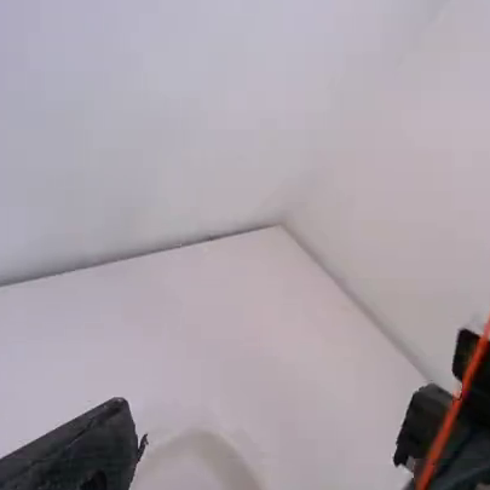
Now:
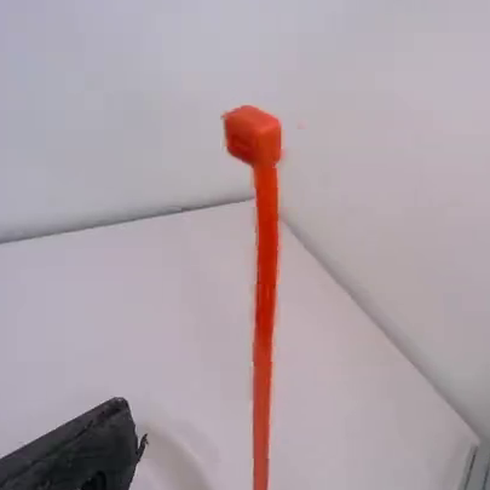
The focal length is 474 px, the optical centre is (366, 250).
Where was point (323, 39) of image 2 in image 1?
[342, 82]
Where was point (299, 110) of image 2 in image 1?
[318, 144]
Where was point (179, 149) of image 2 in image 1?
[216, 184]
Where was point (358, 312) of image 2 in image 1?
[375, 330]
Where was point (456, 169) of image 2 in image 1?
[464, 195]
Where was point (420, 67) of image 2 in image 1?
[428, 103]
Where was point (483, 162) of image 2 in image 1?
[488, 188]
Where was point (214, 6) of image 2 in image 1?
[255, 63]
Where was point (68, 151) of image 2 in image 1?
[128, 191]
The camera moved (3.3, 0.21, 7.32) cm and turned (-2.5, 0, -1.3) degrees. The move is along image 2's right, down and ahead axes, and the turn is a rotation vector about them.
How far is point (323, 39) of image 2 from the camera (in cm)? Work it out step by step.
Same point in image 1: (342, 82)
Lens distortion: small
Corrected for the turn = (342, 82) rotated by (2.5, 0, 1.3) degrees = (346, 58)
Disparity in x = 346 − 323 = 23 px
Pixels from centre = 346 − 366 = -20 px
Depth = (focal length × move right − pixels from centre × move ahead) / disparity = (474 × 3.3 − (-20) × 7.32) / 23 = (1564.2 − (-146.4)) / 23 = 1710.6 / 23 = 74.4 cm
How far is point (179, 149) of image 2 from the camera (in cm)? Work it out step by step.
Same point in image 1: (216, 184)
Lens distortion: small
Corrected for the turn = (216, 184) rotated by (2.5, 0, 1.3) degrees = (217, 159)
Disparity in x = 217 − 179 = 38 px
Pixels from centre = 217 − 366 = -149 px
Depth = (focal length × move right − pixels from centre × move ahead) / disparity = (474 × 3.3 − (-149) × 7.32) / 38 = (1564.2 − (-1090.68)) / 38 = 2654.88 / 38 = 69.9 cm
